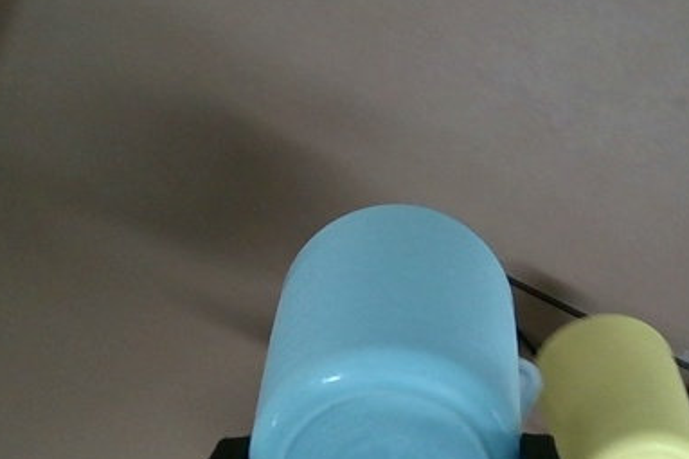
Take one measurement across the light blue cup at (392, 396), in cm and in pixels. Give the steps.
True size ≈ 5.6 cm
Edge pixels: (259, 396), (518, 396)
Apparent size = 518 − 259 = 259 px
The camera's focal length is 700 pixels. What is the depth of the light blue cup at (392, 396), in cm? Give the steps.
Distance from the camera = focal length × true size ÷ apparent size = 700 × 5.6 ÷ 259 = 15.1 cm
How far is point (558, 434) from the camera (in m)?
0.331
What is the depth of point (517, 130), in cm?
41.2
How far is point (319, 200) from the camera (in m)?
0.409
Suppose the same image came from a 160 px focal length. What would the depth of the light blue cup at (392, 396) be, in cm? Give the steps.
Distance from the camera = focal length × true size ÷ apparent size = 160 × 5.6 ÷ 259 = 3.5 cm
